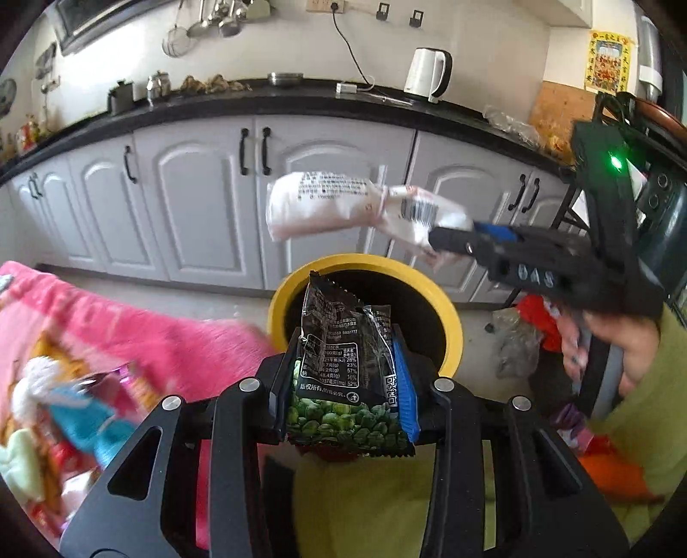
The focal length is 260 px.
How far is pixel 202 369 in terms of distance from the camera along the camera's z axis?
211 millimetres

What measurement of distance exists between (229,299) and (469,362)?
0.967 m

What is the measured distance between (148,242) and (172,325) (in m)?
0.749

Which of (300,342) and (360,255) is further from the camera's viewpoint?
(360,255)

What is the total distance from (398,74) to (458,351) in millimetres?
1093

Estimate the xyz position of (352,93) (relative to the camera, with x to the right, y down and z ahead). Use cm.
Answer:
(3.0, -59.3, 72.7)

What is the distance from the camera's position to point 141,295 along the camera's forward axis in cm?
90.8

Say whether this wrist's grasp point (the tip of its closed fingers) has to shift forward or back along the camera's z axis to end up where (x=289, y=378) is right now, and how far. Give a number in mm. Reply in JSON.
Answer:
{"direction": "back", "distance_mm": 47}

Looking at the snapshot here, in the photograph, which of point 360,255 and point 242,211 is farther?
point 242,211

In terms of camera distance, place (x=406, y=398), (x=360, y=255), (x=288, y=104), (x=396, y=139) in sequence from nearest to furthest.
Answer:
(x=406, y=398)
(x=360, y=255)
(x=288, y=104)
(x=396, y=139)

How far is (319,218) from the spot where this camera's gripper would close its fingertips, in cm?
9.9

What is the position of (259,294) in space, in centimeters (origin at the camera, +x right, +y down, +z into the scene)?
(-31.8, 7.9, 96.3)

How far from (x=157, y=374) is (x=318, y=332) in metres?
0.203

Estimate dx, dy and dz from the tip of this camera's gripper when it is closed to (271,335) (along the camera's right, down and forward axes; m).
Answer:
(-0.089, 0.042, 0.182)

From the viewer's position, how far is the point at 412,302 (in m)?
0.438

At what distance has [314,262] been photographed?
42.2 centimetres

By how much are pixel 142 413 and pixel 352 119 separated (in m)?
0.645

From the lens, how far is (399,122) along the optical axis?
534 mm

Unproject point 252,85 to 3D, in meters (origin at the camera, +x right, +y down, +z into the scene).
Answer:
(-0.369, -0.765, 0.830)

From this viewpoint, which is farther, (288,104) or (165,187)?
(165,187)

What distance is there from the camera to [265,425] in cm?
6.5

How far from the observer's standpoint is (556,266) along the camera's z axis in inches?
3.91

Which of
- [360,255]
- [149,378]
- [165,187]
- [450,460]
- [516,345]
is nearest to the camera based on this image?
[450,460]

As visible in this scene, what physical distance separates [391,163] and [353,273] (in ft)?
1.118

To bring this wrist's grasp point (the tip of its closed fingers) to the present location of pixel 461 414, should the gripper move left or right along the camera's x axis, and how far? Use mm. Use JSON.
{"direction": "right", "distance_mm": 34}

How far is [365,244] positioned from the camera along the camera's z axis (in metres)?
0.788

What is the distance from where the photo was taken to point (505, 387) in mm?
803
